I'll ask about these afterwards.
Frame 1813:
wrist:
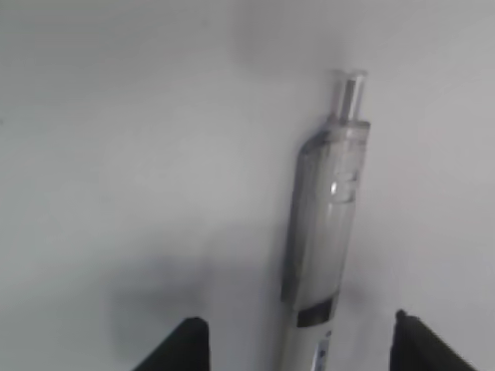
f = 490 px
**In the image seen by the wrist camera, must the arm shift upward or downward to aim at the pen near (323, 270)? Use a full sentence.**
To aim directly at the pen near (323, 270), the end effector must shift, in its own camera frame, up.

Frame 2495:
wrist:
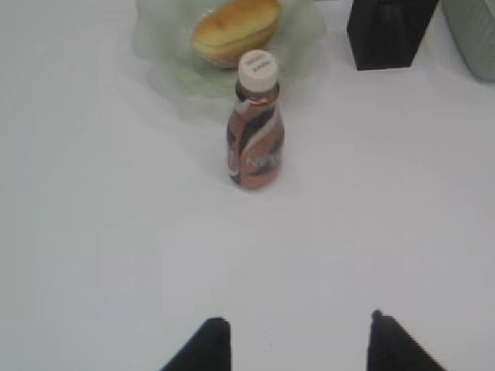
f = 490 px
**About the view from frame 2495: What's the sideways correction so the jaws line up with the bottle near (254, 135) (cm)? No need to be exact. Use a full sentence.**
Laterally, the bottle near (254, 135) lies away from the gripper tips by 4 cm left.

